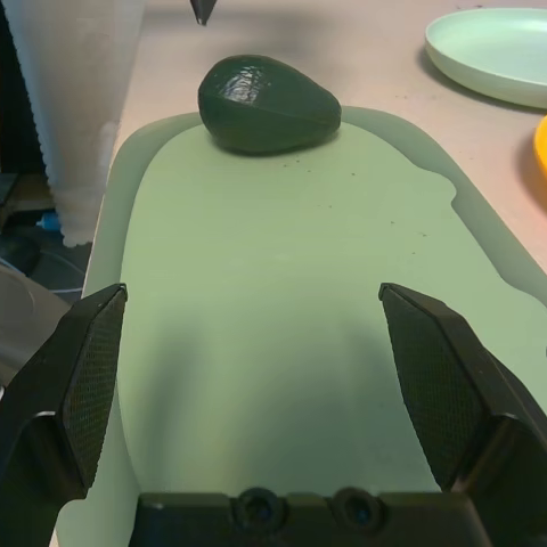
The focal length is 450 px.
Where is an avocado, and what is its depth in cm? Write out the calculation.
Position in the image: (261, 107)
Endpoints: (198, 104), (339, 104)
Span in the image = 339 - 198 = 141 px
Physical span ≈ 9.0 cm
Distance = focal length * physical span / span in the image = 450 * 9.0 / 141 = 28.7 cm
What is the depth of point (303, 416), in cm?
17.3
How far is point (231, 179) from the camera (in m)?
0.282
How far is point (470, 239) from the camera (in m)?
0.239
